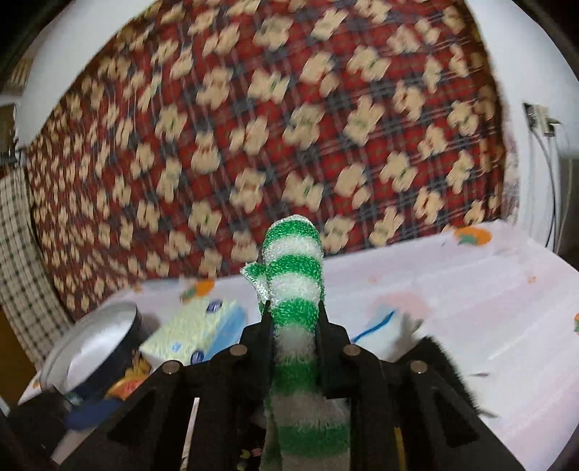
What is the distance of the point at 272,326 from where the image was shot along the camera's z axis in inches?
3.83

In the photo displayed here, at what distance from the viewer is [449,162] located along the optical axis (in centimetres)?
33.8

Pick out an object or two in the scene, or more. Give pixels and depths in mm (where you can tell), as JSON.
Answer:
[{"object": "table", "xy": [488, 308]}, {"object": "black fuzzy cloth", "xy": [438, 358], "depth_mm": 118}, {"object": "silver lid", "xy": [90, 344]}, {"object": "red plaid bear-print cloth", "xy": [271, 144], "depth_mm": 347}]

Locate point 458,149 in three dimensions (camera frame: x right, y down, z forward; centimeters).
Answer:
(33.5, -20.3, 32.1)

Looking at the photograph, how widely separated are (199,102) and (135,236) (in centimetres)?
34.4

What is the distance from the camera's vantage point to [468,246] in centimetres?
32.3

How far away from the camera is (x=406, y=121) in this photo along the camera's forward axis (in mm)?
313

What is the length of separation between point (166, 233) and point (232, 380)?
0.466 m

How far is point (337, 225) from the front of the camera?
0.417 m

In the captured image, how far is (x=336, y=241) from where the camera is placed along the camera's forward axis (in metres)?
0.434

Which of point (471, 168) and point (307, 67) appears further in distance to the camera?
point (471, 168)

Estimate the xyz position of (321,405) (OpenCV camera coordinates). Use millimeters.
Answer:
(11, 60, 71)

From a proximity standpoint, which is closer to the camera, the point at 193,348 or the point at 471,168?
the point at 193,348

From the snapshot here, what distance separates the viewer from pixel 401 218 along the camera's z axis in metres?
0.400

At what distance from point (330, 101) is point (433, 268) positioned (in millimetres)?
323

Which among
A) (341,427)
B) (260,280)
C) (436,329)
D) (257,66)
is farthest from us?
(257,66)

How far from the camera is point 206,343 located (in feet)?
0.740

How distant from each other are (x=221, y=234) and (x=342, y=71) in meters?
0.386
